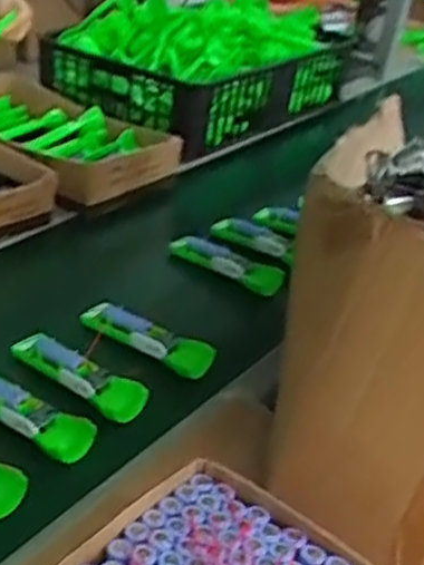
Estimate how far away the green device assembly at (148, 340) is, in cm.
84.8
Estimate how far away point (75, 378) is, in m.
0.777
